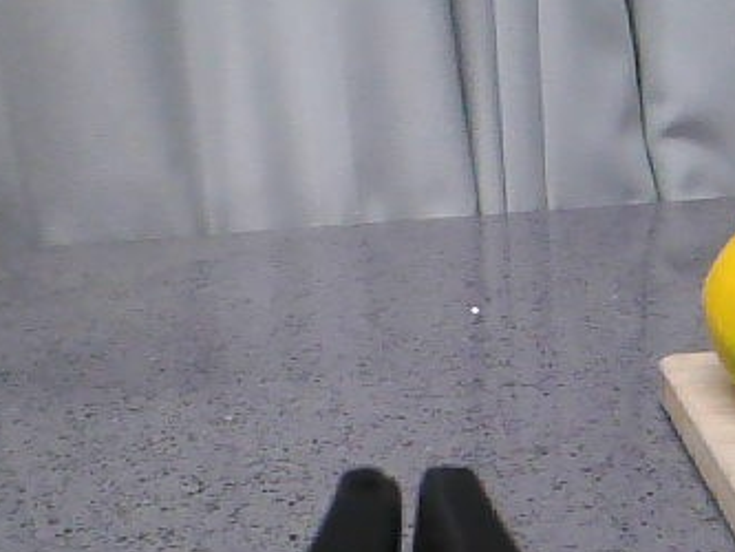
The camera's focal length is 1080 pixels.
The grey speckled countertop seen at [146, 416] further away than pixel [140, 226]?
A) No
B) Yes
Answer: A
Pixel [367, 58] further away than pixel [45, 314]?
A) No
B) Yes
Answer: B
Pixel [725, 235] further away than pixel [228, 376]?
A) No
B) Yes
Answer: B
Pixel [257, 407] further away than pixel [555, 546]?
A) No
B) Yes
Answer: B
